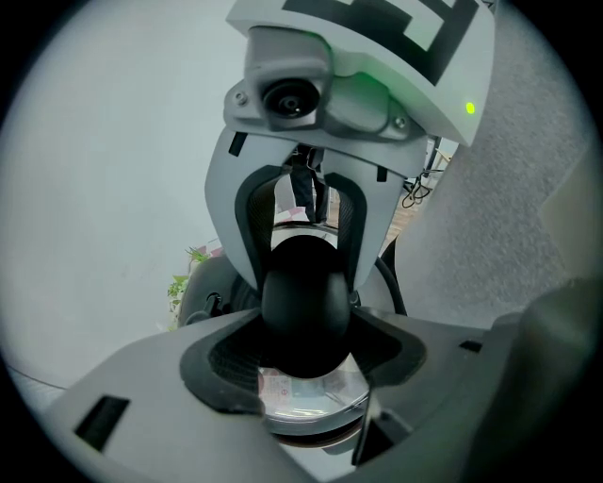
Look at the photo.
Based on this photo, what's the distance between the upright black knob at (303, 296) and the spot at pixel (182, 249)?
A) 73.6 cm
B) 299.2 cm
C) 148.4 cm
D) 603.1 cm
A)
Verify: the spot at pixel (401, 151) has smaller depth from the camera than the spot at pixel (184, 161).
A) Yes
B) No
A)
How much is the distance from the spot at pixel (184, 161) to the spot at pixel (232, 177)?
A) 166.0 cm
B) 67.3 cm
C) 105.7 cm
B)
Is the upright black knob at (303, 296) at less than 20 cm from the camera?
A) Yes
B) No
A)
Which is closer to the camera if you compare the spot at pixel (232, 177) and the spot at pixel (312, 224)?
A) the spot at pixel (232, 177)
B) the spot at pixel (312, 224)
A)
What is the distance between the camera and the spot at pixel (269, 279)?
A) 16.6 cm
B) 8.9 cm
B)
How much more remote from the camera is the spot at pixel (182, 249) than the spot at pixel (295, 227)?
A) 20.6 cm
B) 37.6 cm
B)
